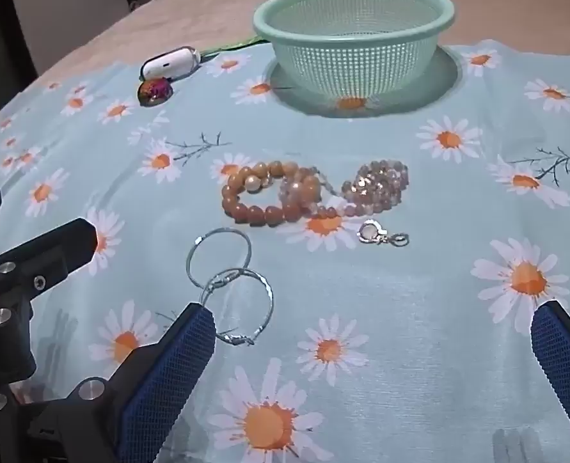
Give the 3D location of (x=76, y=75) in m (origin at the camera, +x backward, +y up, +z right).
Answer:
(-0.635, 0.278, -0.414)

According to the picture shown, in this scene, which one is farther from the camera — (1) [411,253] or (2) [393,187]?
(2) [393,187]

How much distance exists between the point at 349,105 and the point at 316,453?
11.58 inches

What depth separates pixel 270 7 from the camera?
1.264 feet

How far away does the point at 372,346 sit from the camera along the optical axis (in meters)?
0.20

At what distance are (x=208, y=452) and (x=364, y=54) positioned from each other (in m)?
0.31

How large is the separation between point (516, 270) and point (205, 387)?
7.29 inches

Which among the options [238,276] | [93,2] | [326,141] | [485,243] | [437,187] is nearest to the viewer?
[485,243]

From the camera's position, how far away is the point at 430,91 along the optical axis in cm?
34.9

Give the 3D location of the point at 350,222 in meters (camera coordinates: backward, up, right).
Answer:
(-0.252, 0.006, 0.042)

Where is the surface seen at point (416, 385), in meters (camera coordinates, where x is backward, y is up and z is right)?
(-0.177, -0.078, 0.062)

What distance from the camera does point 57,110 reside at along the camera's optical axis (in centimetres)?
51.7

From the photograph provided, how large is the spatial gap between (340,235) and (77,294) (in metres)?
0.20

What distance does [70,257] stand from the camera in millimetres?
140

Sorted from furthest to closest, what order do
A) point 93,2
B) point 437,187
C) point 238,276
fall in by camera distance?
1. point 93,2
2. point 437,187
3. point 238,276

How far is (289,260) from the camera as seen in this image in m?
0.24

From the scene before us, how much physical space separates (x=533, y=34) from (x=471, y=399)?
20.18 inches

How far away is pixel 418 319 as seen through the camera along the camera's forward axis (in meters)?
0.20

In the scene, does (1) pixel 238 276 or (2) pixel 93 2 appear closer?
(1) pixel 238 276

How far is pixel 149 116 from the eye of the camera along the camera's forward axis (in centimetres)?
43.0

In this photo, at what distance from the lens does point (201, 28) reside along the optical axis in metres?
0.64

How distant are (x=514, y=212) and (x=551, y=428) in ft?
0.47

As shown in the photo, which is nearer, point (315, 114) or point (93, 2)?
point (315, 114)
